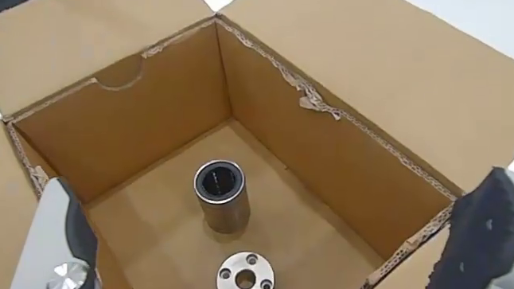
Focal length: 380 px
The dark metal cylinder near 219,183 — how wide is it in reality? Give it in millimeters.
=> 46 millimeters
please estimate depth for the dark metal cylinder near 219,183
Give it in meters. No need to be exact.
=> 0.40 meters
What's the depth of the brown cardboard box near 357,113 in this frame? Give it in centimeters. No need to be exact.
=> 30 centimeters
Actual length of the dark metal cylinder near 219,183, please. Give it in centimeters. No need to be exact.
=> 8 centimeters
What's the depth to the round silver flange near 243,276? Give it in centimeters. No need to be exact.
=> 38 centimeters
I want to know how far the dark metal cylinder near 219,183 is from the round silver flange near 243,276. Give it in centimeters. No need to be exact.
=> 10 centimeters
